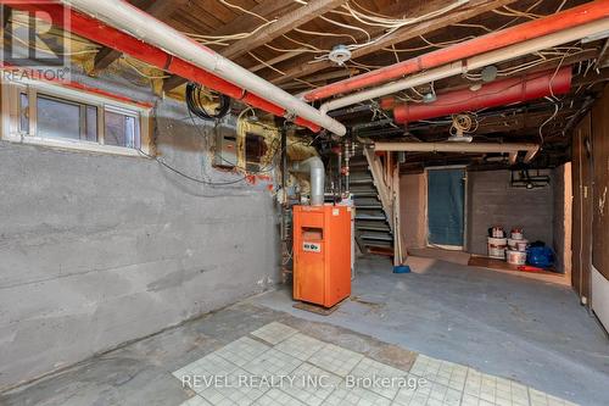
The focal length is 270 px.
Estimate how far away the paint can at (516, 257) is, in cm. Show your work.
Edges: (505, 257), (526, 257)
Actual span: about 37.3 cm
Apparent span = 526 - 505 = 21 px
Depth = focal length * actual span / apparent span = 270 * 37.3 / 21 = 479.6 cm
